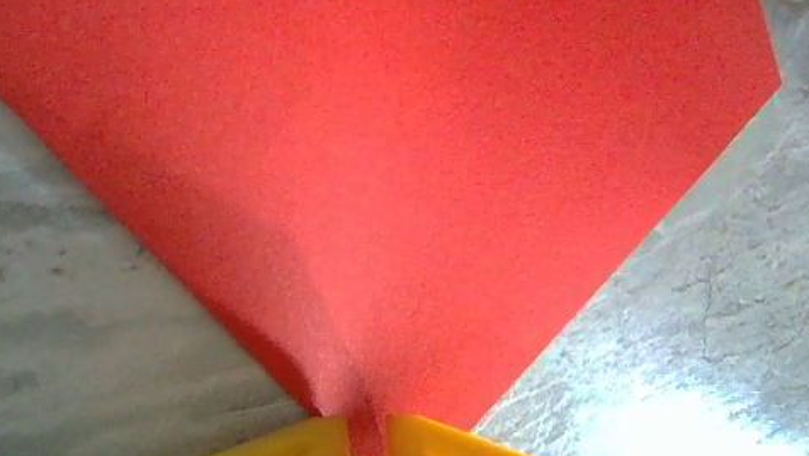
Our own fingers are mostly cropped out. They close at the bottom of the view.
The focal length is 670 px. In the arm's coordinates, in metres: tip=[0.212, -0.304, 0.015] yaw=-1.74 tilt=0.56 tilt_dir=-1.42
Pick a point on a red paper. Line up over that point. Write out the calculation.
Red paper: at (391, 60)
Where the gripper would land: (355, 445)
Gap right in the image ≈ 0.003 m
Gap up in the image ≈ 0.053 m
Image right, in the arm's axes = (cos(yaw), sin(yaw)) = (cos(-1.74), sin(-1.74)) = (-0.168, -0.986)
Image up, in the arm's axes = (-sin(yaw), cos(yaw)) = (0.986, -0.168)
Move = gap right · image right + gap up · image up = 0.003 · (-0.168, -0.986) + 0.053 · (0.986, -0.168) = (0.052, -0.012) m
Goal = tip + move = (0.212, -0.304) + (0.052, -0.012) = (0.264, -0.316) m
Length of the move = √(0.052² + (-0.012)²) = 0.053 m
Lined up before moving (within 0.02 m)? 0.053 ≥ 0.02, so no
